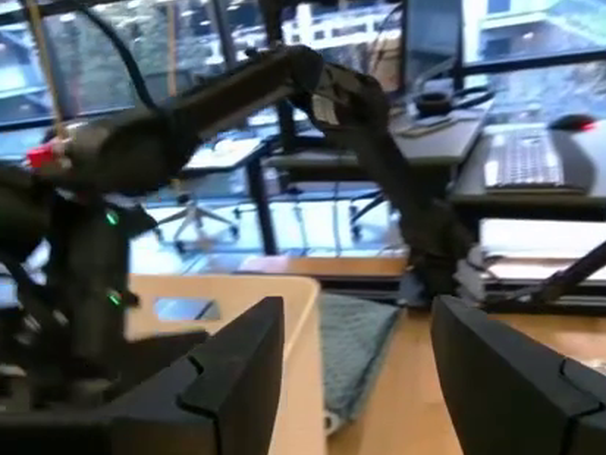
Operator: How far back from the lens is pixel column 446, row 313? Use a full sentence.
Robot: The estimated depth of pixel column 446, row 313 from the camera is 0.10m.
Operator: how about pixel column 247, row 454, is it farther than 0.03m from the camera
True or false?
Robot: true
Operator: Q: distance between pixel column 594, row 57 and pixel column 383, row 81? Use a full sentence.
Robot: The segment joining pixel column 594, row 57 and pixel column 383, row 81 has a length of 2.69m.
Operator: What's the camera depth reading for pixel column 82, row 82? Use a full sentence.
Robot: From where the picture was taken, pixel column 82, row 82 is about 3.66m away.
